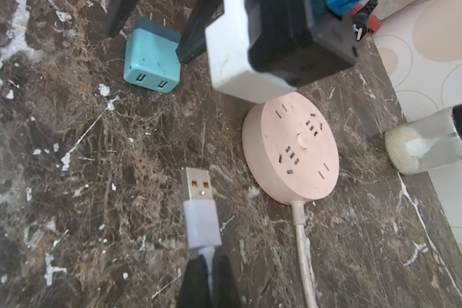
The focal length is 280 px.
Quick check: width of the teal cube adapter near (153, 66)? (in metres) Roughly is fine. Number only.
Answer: 0.04
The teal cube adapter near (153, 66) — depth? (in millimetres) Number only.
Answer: 207
